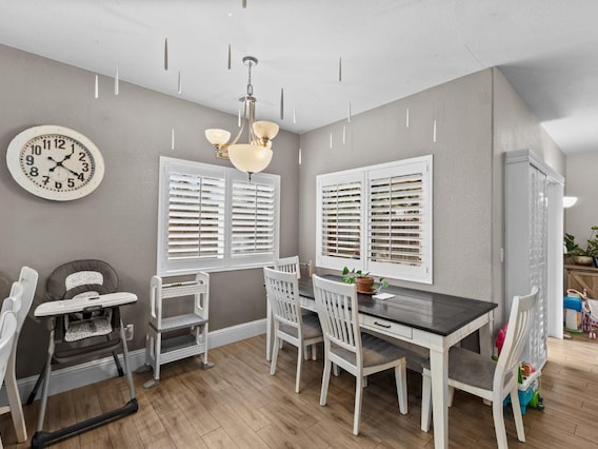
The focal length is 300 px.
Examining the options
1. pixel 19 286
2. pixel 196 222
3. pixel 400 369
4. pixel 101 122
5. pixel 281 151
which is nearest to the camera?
pixel 19 286

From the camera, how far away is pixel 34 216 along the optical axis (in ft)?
7.59

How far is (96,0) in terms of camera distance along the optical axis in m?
1.75

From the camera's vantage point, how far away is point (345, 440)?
1.92 meters

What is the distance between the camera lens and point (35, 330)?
2.32 metres

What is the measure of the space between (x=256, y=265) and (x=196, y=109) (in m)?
1.89

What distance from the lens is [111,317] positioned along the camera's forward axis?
2347 mm

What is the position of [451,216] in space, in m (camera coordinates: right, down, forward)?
(1.34, -0.07, 2.66)

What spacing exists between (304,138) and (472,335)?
3.01 m

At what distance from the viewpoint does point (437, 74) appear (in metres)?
2.57

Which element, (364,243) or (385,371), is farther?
(364,243)

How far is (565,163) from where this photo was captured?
508 centimetres

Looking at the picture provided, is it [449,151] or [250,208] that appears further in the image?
[250,208]

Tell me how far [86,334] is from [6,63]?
2.09 meters

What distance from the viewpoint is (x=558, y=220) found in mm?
3693

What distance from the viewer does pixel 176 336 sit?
304 centimetres

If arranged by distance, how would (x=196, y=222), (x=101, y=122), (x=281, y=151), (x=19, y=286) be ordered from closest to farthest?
(x=19, y=286)
(x=101, y=122)
(x=196, y=222)
(x=281, y=151)

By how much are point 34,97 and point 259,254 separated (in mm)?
2520

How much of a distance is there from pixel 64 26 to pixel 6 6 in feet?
0.92

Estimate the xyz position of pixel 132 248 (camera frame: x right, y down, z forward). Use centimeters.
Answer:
(-156, 22, 278)

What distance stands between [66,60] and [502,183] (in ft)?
12.3

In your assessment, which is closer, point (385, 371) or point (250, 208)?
point (385, 371)

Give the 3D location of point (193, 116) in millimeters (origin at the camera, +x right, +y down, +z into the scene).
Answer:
(-1127, -1148, 3162)
